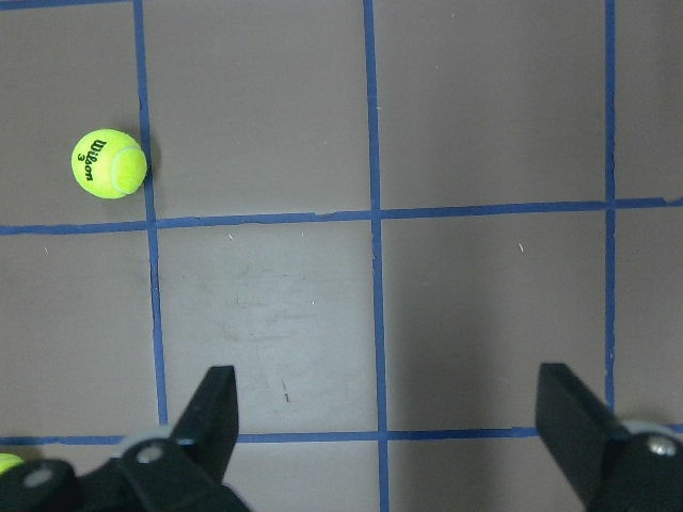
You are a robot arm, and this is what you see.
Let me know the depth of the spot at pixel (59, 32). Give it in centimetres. 52.1 centimetres.
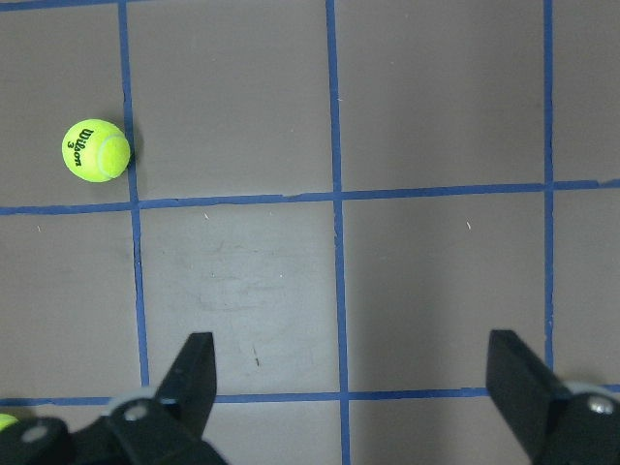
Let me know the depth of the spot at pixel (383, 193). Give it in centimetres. 51.6 centimetres.
